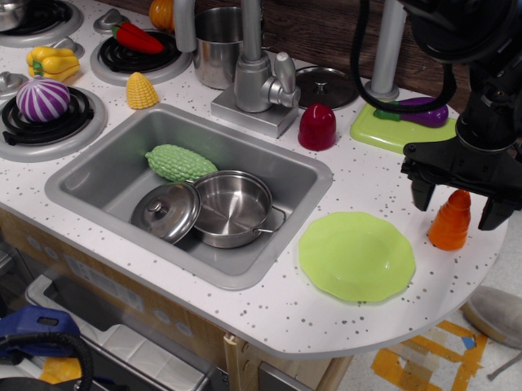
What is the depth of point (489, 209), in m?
0.39
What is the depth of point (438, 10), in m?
0.20
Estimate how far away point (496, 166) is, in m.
0.37
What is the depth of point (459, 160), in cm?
36.0
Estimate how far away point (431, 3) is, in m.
0.20
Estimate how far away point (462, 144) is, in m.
0.35
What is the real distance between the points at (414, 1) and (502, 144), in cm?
16.3
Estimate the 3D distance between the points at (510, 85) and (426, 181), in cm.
13.2
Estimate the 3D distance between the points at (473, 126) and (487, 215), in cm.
9.7
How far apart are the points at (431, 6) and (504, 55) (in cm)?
8.0
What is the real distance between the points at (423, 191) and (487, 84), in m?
0.11
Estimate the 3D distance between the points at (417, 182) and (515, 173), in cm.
7.1
